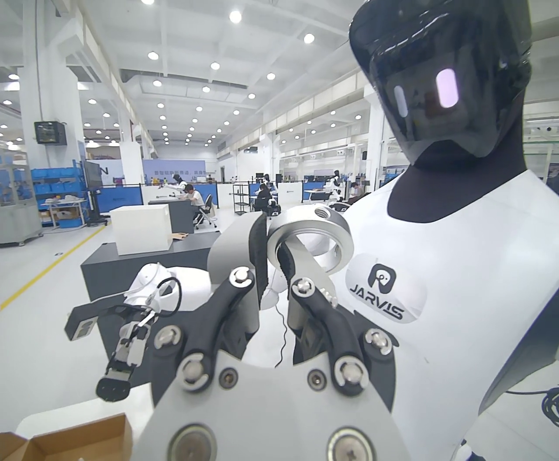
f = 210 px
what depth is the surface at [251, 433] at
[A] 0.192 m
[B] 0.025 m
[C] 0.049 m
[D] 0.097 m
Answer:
[C] 0.049 m
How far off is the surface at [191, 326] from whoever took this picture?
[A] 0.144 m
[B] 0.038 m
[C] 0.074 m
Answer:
[C] 0.074 m
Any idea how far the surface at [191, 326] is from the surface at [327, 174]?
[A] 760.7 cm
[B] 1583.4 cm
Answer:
[A] 760.7 cm
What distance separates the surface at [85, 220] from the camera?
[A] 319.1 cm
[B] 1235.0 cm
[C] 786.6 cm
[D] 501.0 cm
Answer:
[D] 501.0 cm
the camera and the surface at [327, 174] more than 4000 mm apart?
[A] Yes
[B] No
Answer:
[A] Yes
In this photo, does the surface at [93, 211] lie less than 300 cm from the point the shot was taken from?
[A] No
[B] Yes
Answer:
[A] No
